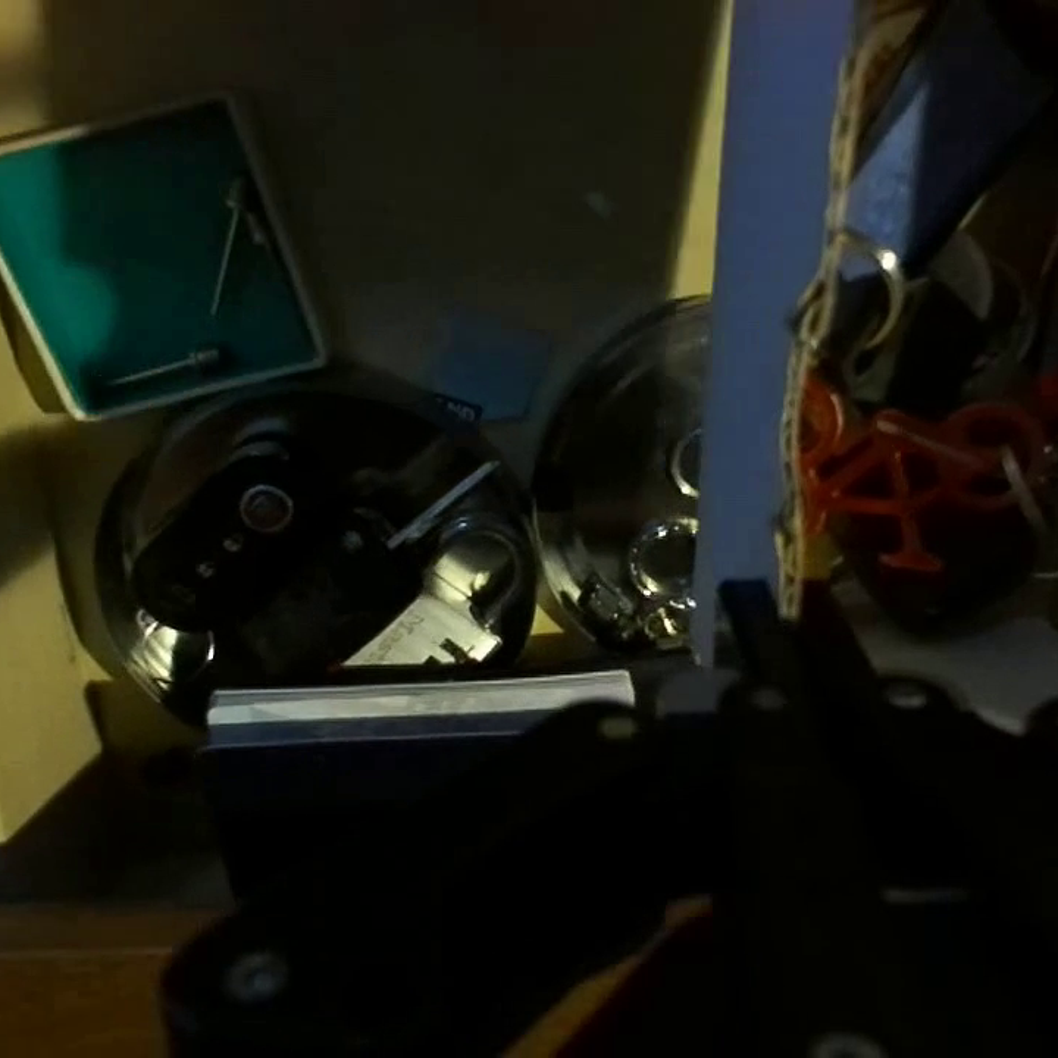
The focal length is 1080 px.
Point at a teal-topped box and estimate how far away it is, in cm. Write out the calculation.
Location: (124, 207)
Edge pixels: (106, 124), (172, 401)
Apparent size = √((172 - 106)² + (401 - 124)²) = 285 px
Actual size ≈ 7.1 cm
Distance = focal length · actual size / apparent size = 1080 · 7.1 / 285 = 26.9 cm
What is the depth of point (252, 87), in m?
0.271
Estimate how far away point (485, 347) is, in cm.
30.6
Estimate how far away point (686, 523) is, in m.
0.335
